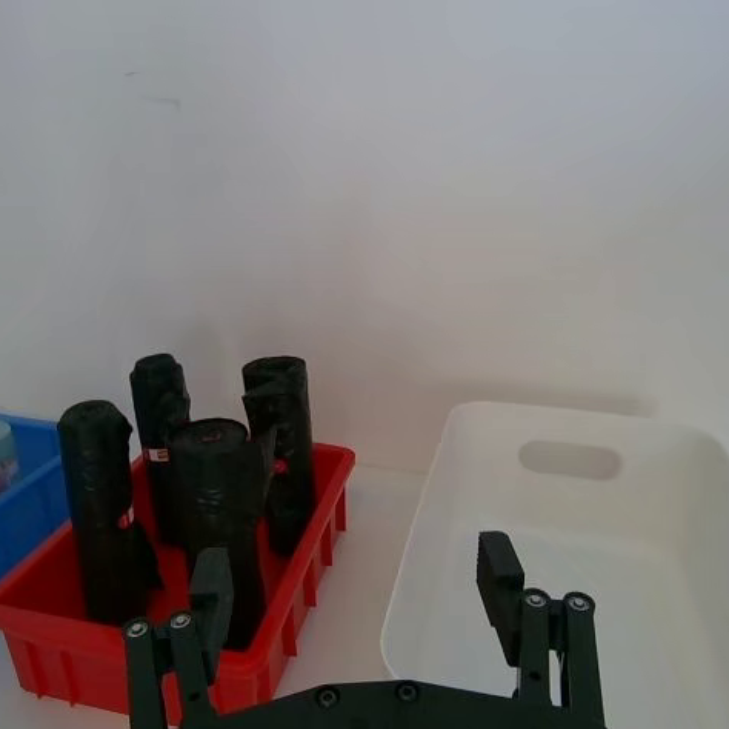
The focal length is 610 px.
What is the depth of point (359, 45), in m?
0.487
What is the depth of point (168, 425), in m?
0.459
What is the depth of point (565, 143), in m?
0.473
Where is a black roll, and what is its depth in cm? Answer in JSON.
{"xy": [119, 569], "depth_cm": 39.7}
